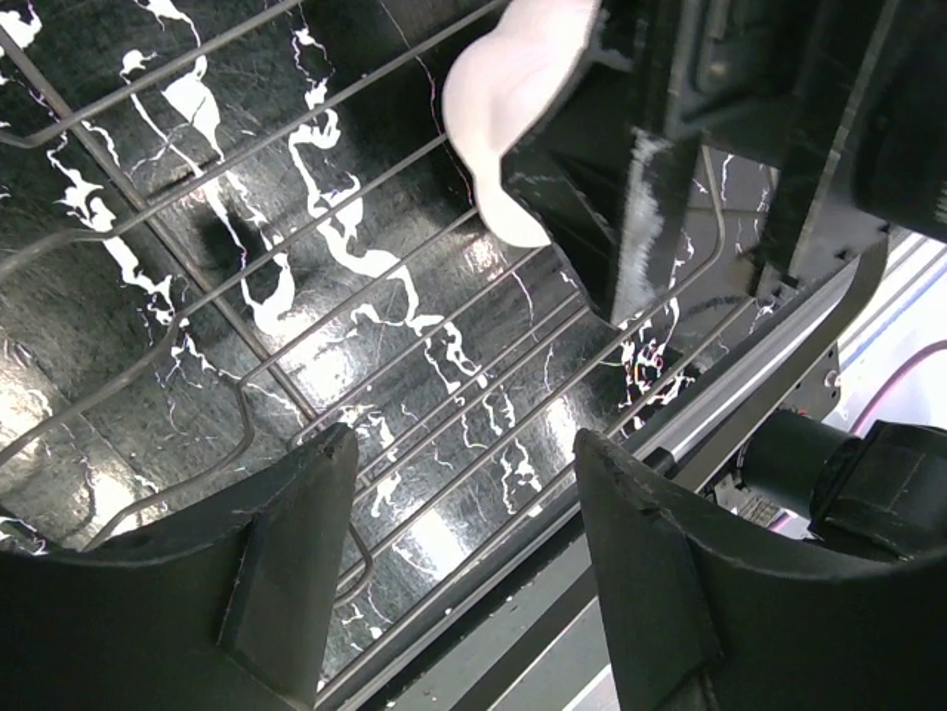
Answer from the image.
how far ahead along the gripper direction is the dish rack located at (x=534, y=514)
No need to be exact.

65 mm

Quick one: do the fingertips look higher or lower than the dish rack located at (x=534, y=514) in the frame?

higher

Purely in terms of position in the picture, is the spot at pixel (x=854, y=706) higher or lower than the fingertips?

lower

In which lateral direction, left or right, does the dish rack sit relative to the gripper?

right

